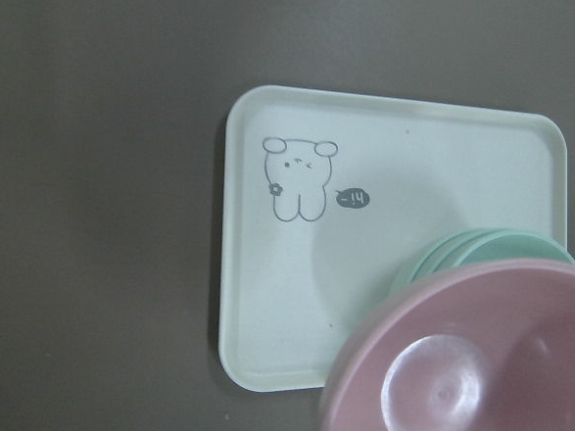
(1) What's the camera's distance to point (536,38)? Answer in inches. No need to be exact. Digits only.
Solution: 16
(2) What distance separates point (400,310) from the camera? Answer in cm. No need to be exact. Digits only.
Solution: 18
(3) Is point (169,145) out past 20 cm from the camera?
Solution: yes
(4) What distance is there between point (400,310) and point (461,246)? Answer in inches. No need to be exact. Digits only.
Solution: 6
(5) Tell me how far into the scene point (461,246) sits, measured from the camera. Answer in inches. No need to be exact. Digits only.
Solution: 12
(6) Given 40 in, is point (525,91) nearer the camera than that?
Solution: yes
